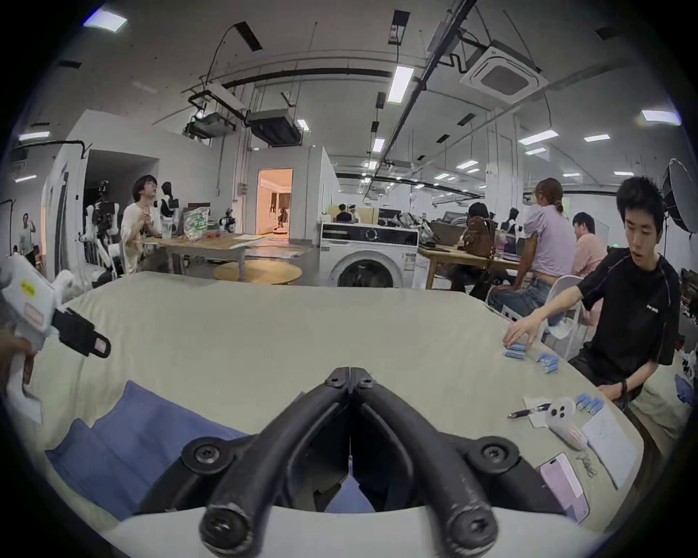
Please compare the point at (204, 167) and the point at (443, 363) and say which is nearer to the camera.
the point at (443, 363)
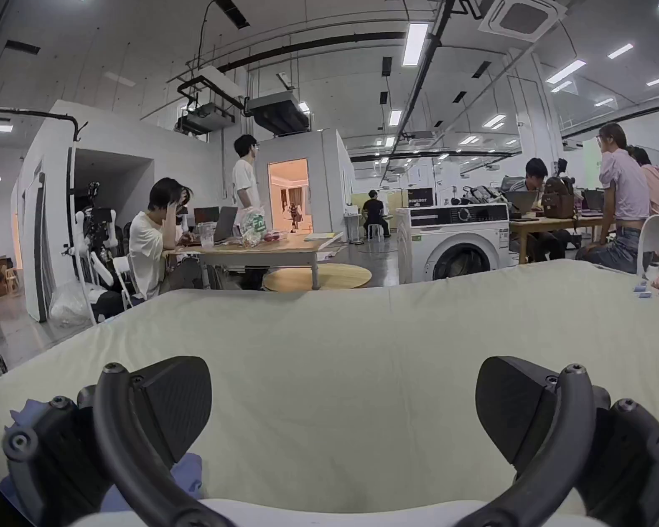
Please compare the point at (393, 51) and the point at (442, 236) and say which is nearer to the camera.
the point at (442, 236)
